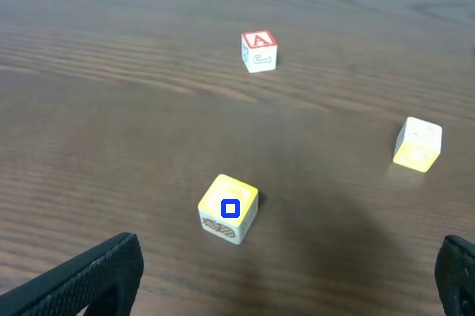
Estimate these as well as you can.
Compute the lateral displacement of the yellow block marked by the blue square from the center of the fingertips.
Left 3.5 centimetres
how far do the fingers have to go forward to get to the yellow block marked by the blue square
9.3 centimetres
